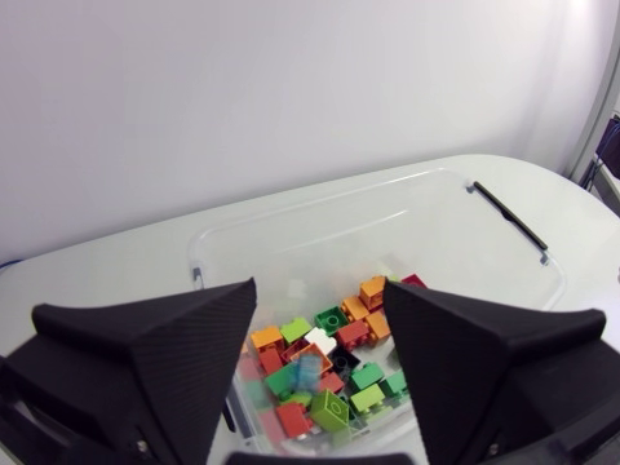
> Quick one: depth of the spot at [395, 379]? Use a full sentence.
The spot at [395, 379] appears at a camera distance of 27.1 cm.
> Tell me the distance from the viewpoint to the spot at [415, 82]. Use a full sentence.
The camera is separated from the spot at [415, 82] by 48.6 cm.
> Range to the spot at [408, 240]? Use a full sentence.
The spot at [408, 240] has a depth from the camera of 33.2 cm.
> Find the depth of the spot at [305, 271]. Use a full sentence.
The distance between the lens and the spot at [305, 271] is 28.5 cm.
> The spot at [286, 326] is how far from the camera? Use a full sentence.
The camera sees the spot at [286, 326] at a depth of 31.2 cm.
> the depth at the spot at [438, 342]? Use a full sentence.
In camera coordinates, the spot at [438, 342] has a depth of 6.9 cm.
